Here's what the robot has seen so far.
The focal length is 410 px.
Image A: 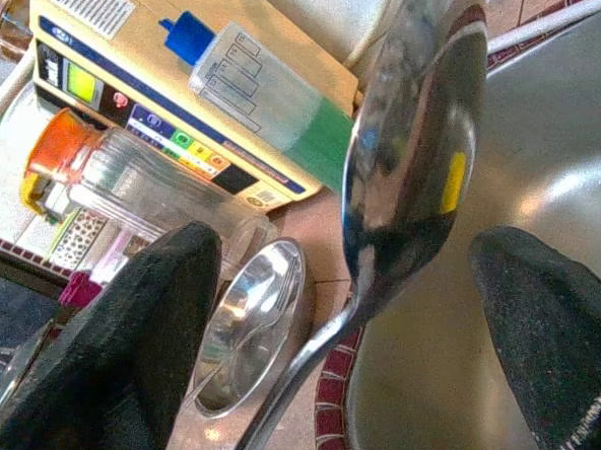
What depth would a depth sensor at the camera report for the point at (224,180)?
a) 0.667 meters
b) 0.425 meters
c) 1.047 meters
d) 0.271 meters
b)
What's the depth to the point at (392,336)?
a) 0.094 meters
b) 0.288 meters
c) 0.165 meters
b)
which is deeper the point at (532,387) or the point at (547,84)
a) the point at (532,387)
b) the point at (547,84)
b)
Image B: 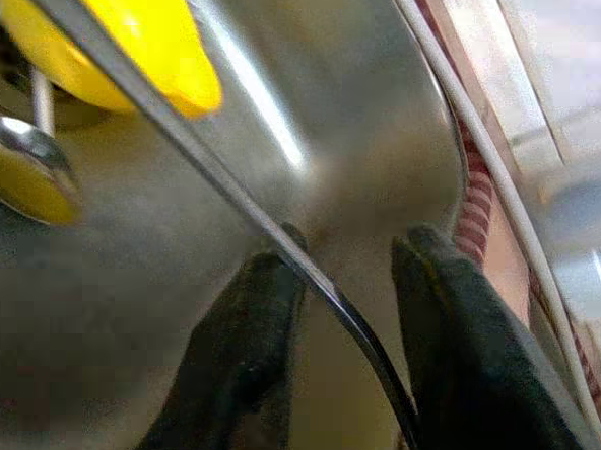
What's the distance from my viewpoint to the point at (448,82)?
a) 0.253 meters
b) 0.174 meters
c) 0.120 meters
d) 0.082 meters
a)
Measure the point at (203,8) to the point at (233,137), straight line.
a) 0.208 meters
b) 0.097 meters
b)
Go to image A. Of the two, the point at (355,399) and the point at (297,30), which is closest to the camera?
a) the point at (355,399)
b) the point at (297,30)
a)
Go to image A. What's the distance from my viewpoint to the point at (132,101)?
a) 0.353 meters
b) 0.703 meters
a)
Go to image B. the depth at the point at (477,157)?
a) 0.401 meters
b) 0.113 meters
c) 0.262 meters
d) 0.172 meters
c)
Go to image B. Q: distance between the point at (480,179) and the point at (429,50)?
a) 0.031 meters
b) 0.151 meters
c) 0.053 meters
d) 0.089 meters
d)
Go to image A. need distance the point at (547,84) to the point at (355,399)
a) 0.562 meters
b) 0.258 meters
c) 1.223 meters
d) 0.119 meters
b)
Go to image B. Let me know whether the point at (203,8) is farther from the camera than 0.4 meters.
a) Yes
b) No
b)
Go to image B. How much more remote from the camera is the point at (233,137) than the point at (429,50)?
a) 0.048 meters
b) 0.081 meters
a)
